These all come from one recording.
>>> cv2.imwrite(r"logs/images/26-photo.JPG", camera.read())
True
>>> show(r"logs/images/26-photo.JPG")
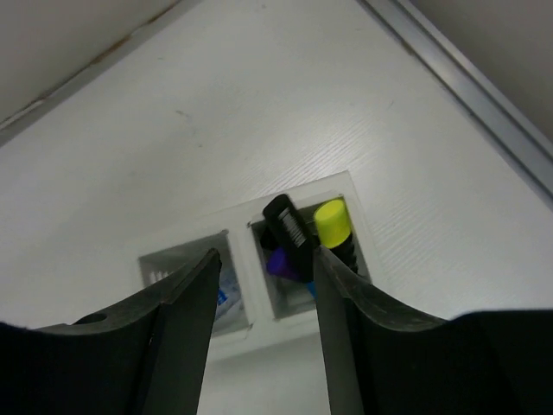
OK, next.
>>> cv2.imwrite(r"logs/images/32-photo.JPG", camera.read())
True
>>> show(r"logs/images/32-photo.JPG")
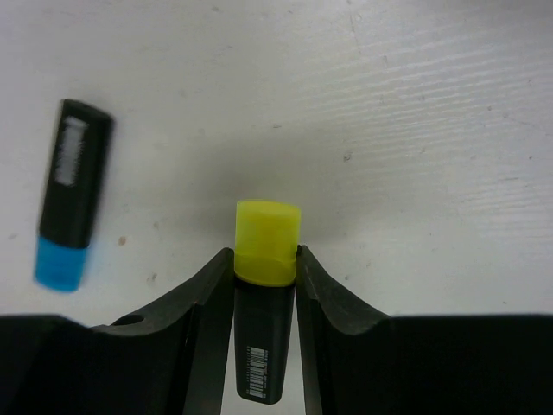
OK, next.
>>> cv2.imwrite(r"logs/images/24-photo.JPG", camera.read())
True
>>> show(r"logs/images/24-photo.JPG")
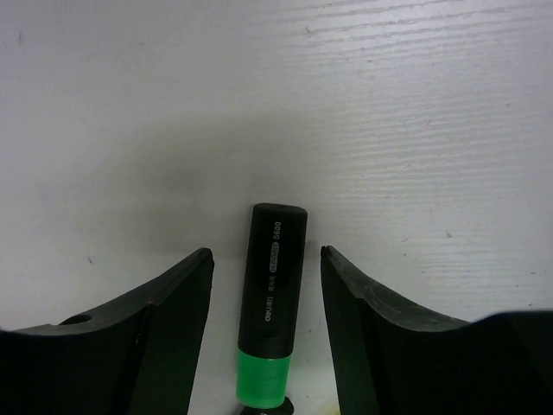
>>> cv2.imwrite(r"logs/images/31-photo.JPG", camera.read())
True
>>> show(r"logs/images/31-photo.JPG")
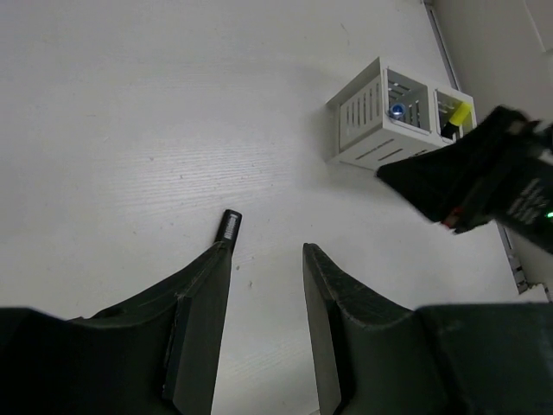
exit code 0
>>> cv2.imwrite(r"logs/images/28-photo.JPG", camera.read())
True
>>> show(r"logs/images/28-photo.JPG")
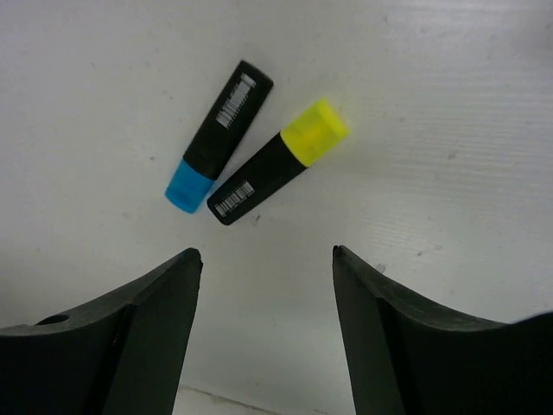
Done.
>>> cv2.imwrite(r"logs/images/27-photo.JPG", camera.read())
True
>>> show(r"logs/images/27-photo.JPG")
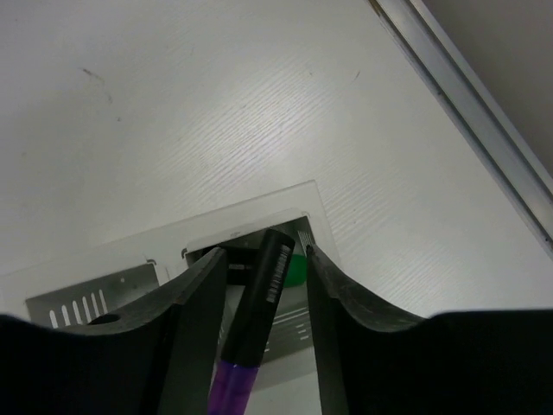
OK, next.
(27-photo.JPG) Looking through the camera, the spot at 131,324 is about 2.7 in away.
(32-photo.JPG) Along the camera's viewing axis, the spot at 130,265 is 7.6 in out.
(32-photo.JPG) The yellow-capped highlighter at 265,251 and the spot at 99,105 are 4.1 in apart.
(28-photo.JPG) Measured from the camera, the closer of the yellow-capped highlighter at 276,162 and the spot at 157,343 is the spot at 157,343.
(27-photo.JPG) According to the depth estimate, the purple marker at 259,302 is 6.9 in from the camera.
